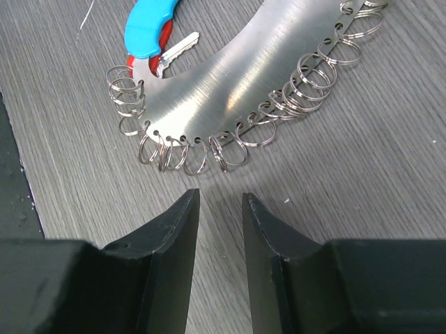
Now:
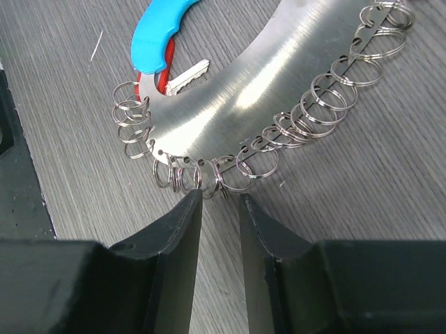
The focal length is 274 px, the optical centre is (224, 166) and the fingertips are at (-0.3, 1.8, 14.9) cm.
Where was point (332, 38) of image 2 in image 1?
[317, 24]
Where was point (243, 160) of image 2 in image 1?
[239, 135]
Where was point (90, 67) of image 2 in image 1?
[80, 35]
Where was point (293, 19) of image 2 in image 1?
[281, 6]
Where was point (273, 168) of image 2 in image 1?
[271, 137]
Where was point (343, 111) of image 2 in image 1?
[328, 89]
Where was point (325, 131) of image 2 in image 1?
[313, 106]
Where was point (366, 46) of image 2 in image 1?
[348, 28]
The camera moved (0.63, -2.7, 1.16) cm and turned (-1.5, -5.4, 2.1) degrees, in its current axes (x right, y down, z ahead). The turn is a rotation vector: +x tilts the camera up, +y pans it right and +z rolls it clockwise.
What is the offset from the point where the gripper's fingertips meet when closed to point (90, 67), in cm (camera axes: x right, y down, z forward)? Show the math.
Match in image 1: (80, 35)
Lens distortion: small
Without the rotation = (80, 35) rotated by (1.5, 5.4, -2.1) degrees = (105, 37)
Shift in y = 37 - 67 = -30 px
Pixels from centre = 37 - 166 = -129 px
Depth = (focal length * move down - pixels from centre * move ahead) / shift = (274 * (-2.7) - (-129) * 1.16) / (-30) = (-739.8 - (-149.64)) / (-30) = -590.16 / (-30) = 19.7 cm
Right of the camera = (x - centre x) * depth / focal length = (90 - 224) * 19.7 / 274 = -9.6 cm
Down from the camera = (y - centre y) * depth / focal length = (67 - 166) * 19.7 / 274 = -7.1 cm
From the fingertips = (right, down, depth) - fingertips = (-9.6, -7.1, 19.7) - (-0.3, 1.8, 14.9) = (-9.3, -8.9, 4.8) cm
Between the fingers? no
